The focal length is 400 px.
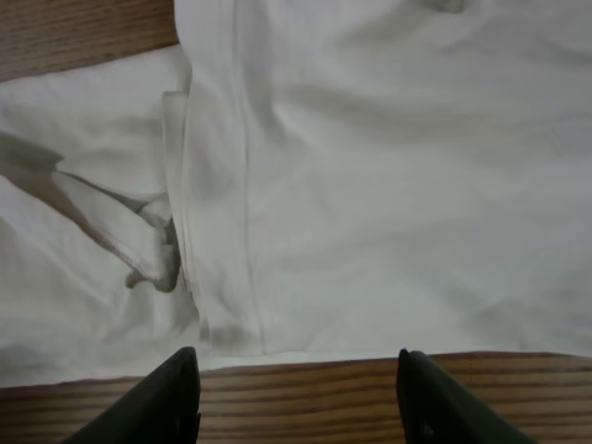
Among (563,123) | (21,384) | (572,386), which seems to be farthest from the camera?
(21,384)

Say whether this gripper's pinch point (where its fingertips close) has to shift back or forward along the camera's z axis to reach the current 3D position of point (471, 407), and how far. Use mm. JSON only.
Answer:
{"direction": "back", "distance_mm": 31}

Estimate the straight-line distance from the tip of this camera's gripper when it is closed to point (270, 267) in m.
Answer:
0.102

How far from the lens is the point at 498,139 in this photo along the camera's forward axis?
0.566 ft

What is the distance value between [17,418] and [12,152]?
0.167 metres

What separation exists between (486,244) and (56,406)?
0.263 metres

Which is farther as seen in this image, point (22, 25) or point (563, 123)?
point (22, 25)

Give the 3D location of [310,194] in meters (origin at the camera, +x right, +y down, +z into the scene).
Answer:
(0.007, -0.013, 0.188)

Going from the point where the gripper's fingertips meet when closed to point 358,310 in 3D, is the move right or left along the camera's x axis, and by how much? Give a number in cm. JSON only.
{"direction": "right", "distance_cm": 2.9}

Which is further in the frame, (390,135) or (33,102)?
(33,102)

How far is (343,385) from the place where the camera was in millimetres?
214

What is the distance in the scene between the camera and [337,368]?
0.212 meters

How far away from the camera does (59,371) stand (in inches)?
9.13

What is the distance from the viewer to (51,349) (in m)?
0.221

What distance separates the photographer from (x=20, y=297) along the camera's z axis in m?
0.194

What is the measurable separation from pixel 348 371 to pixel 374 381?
1.5 cm

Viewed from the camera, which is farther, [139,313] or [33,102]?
[33,102]

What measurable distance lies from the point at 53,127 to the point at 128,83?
48mm

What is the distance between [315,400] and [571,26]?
0.213 metres

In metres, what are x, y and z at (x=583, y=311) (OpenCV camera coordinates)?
(0.138, 0.043, 0.186)

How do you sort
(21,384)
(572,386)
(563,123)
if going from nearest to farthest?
1. (563,123)
2. (572,386)
3. (21,384)

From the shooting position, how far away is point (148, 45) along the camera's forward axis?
190 millimetres

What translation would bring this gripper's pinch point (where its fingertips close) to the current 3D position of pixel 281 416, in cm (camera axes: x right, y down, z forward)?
(-1.0, 7.4, 12.9)

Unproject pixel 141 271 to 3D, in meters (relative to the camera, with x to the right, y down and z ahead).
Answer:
(-0.069, 0.022, 0.181)

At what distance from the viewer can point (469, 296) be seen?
0.625ft

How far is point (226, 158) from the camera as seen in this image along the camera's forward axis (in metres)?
0.185

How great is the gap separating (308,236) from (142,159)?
3.63 inches
